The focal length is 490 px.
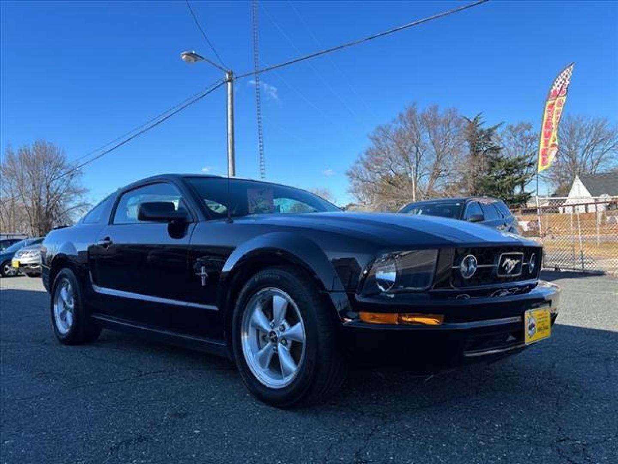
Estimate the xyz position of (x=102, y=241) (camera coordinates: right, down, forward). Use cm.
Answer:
(-179, 8, 422)

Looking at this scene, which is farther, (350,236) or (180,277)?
(180,277)

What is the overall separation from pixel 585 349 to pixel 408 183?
4490 cm

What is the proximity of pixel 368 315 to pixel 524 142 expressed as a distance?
191 ft

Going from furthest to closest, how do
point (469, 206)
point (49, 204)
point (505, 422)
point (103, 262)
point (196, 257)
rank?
point (49, 204)
point (469, 206)
point (103, 262)
point (196, 257)
point (505, 422)

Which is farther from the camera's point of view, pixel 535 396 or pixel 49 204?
pixel 49 204

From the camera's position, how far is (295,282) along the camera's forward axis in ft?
8.70

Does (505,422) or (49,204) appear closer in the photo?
(505,422)

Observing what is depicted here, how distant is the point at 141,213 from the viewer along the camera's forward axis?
3.41 m

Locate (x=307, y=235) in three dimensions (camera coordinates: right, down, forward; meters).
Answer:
(-0.01, 0.02, 2.72)

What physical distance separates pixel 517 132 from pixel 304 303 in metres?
58.2

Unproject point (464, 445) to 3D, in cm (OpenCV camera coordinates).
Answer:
(73, 100, 228)

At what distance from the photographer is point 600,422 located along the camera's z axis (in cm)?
254

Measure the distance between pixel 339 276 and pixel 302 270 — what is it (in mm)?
267

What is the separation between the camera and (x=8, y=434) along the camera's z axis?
2.61 metres

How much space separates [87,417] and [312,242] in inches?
64.7

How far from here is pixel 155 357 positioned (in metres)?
4.12

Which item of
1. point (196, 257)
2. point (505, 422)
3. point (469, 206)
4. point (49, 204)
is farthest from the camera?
point (49, 204)

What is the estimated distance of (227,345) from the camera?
305 centimetres

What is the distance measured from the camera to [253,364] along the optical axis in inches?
114

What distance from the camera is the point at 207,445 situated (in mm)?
2363

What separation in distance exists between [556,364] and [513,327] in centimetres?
142

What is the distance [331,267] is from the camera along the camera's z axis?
8.34ft
